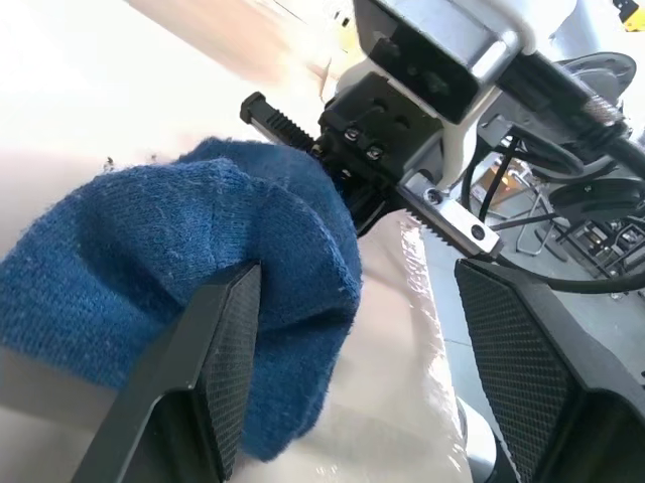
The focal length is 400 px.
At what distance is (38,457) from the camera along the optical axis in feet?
0.285

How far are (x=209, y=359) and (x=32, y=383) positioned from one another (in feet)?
0.196

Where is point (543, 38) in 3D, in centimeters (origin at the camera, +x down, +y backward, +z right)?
(-5.5, -10.5, 6.0)

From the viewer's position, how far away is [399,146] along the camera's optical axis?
13.4 centimetres

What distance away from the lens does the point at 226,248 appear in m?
0.096

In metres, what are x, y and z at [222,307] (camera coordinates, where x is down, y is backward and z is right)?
(0.012, -0.076, -0.019)

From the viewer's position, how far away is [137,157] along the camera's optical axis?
177mm

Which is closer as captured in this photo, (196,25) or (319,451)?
(319,451)

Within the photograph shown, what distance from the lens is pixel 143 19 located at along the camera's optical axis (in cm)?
27.3

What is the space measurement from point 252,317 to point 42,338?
43mm

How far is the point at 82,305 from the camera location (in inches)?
3.20

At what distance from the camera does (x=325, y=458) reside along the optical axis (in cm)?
12.9

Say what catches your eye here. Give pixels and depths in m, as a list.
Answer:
- sock (181, 293): 0.094 m

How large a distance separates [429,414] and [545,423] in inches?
4.59

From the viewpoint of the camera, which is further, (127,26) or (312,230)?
(127,26)

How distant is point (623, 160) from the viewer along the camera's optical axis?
110 millimetres

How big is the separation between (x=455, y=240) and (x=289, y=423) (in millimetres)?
75
